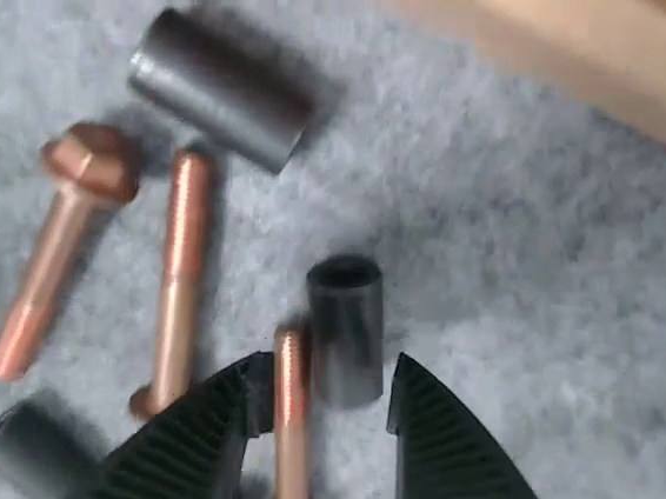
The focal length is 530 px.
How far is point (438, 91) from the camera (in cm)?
11.7
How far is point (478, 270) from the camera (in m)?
0.14
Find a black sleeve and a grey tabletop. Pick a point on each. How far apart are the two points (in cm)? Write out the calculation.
Black sleeve: pixel (344, 331), depth ≈ 12.4 cm
Grey tabletop: pixel (518, 235), depth ≈ 13.1 cm
Difference in the image plane ≈ 4.9 cm
Depth difference = 13.1 - 12.4 = 0.7 cm
Distance = √(difference in the image plane² + depth difference²) = √(4.9² + 0.7²) = 4.9 cm
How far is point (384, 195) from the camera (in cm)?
12.7
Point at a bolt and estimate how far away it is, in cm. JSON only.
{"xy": [291, 437], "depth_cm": 14.7}
